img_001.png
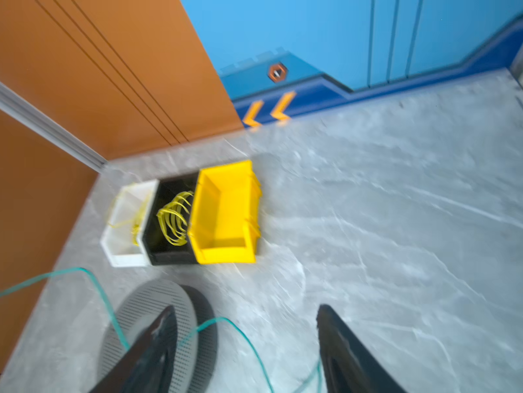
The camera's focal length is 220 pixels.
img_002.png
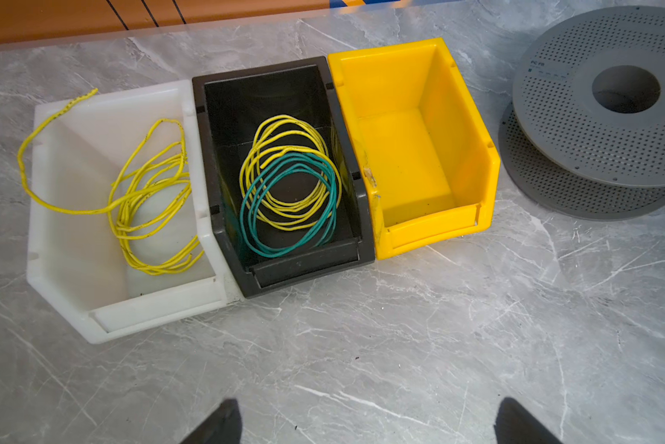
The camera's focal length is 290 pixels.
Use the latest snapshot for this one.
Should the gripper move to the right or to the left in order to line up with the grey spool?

right

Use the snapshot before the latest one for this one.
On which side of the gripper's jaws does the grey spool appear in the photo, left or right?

left

